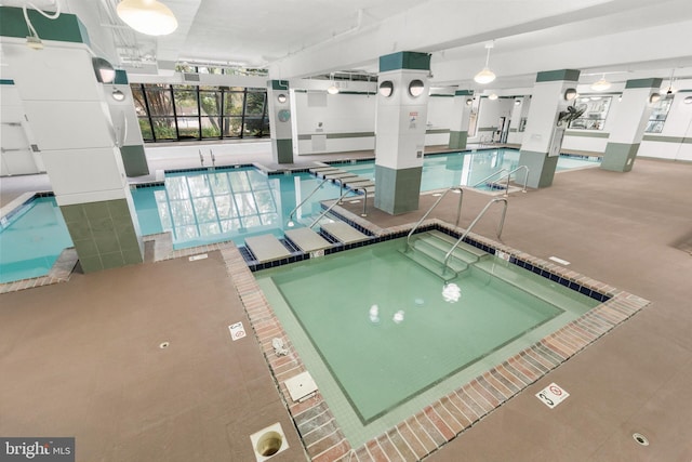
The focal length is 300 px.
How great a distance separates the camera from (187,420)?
2.03 m

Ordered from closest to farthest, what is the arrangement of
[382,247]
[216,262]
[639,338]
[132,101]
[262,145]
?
1. [639,338]
2. [216,262]
3. [382,247]
4. [132,101]
5. [262,145]

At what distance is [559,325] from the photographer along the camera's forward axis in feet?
11.1

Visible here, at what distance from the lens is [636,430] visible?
6.65 ft

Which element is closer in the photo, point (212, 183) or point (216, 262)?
point (216, 262)

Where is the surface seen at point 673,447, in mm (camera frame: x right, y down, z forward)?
(2057, 1360, 1915)

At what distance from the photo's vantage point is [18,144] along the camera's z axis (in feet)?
31.7

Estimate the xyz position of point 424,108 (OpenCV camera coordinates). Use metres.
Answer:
(1.49, -2.33, 5.80)

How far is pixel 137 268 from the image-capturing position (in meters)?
3.90

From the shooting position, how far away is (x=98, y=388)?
7.42ft

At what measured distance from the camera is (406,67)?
526 cm

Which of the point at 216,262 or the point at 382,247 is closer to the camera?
the point at 216,262

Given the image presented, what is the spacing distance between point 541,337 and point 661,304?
1.48m

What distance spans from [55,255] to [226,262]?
3509 millimetres

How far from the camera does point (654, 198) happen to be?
7621 mm

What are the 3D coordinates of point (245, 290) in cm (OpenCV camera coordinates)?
(-113, 67, 344)

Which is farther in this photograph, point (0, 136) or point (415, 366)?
point (0, 136)

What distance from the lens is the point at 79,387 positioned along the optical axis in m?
2.28

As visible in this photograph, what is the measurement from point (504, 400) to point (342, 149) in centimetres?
1381

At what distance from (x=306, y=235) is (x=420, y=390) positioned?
3.26 meters

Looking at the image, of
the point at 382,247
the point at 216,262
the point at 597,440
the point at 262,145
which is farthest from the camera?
the point at 262,145

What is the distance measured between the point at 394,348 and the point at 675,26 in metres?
7.74

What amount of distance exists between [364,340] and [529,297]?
2324 mm
